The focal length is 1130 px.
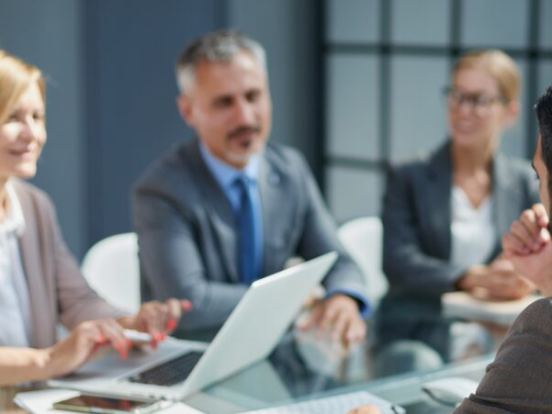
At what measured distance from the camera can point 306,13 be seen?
5.94 meters

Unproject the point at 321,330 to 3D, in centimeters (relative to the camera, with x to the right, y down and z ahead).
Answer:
(11, 30, 275)

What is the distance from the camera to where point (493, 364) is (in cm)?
144

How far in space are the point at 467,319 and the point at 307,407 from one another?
2.66ft

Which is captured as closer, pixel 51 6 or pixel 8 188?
pixel 8 188

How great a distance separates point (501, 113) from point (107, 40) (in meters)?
2.35

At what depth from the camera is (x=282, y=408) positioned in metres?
2.14

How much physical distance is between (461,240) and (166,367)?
1.33 m

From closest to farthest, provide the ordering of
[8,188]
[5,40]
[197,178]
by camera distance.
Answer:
[8,188] → [197,178] → [5,40]

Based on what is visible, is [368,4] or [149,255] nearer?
[149,255]

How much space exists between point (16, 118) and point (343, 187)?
3.70 m

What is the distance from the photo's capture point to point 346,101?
589 cm

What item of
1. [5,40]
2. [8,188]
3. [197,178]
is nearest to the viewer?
[8,188]

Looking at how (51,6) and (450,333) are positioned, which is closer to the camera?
(450,333)

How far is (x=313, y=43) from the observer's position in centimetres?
598

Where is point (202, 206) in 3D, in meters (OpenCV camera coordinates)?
(-0.19, 0.00, 2.94)

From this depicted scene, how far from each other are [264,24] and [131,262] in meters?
2.69

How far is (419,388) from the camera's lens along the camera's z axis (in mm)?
2269

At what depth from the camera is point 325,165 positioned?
237 inches

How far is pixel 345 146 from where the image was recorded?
592 cm

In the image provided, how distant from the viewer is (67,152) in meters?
5.10

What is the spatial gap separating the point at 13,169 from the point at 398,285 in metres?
1.29

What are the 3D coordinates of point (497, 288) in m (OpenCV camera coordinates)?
(0.58, 0.21, 2.92)
